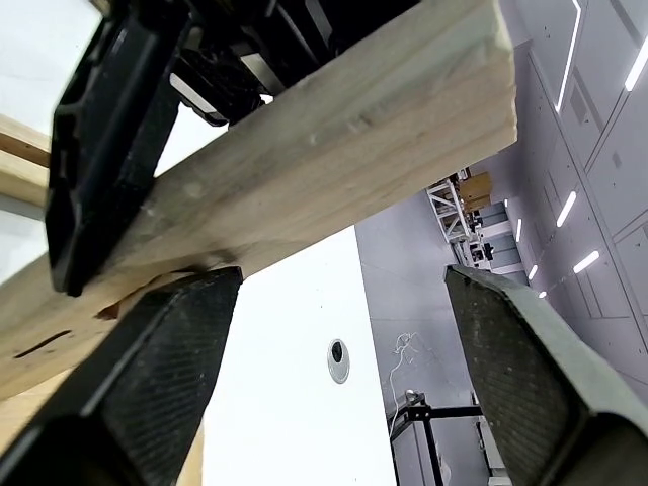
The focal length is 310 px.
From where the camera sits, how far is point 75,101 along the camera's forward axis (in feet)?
0.221

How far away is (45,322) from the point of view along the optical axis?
9.1 cm

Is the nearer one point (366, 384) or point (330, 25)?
point (330, 25)

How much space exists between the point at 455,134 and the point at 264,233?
50 millimetres

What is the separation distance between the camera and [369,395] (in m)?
0.477

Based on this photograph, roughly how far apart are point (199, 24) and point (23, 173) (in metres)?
0.165

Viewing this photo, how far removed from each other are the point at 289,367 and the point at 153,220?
293mm

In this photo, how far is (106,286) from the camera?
0.083m

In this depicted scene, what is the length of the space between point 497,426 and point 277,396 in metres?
0.274

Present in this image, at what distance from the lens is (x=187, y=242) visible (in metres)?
0.074

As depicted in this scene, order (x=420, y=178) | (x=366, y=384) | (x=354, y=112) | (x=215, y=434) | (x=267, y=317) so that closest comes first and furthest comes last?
1. (x=354, y=112)
2. (x=420, y=178)
3. (x=215, y=434)
4. (x=267, y=317)
5. (x=366, y=384)

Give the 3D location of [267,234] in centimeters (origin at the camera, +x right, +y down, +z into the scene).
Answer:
(-1.8, -0.6, 8.1)

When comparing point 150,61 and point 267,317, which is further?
point 267,317

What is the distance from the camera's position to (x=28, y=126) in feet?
0.602

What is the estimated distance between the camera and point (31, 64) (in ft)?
0.637

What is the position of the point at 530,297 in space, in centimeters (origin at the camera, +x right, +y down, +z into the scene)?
(4.2, 0.9, 6.8)

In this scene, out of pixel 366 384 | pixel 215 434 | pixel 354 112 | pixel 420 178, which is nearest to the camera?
pixel 354 112

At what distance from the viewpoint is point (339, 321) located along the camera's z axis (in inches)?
18.03

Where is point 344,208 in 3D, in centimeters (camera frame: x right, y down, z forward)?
(0.2, -1.3, 7.9)

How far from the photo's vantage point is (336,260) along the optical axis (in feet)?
1.647

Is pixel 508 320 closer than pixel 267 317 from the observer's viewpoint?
Yes

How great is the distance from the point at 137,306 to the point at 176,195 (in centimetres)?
2.6

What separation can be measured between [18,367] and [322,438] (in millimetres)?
307
